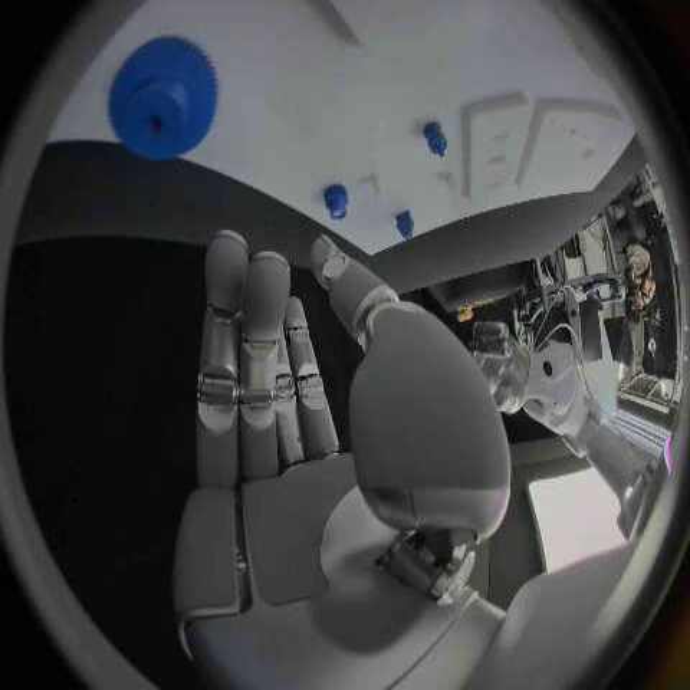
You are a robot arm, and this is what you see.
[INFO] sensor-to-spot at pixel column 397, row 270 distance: 0.43 meters
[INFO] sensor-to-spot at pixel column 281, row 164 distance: 0.12 meters
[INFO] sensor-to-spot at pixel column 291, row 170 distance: 0.12 meters
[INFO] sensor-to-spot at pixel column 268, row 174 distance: 0.12 meters
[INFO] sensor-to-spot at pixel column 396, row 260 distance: 0.37 meters
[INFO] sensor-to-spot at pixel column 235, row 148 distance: 0.09 meters
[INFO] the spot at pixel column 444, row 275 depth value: 0.52 meters
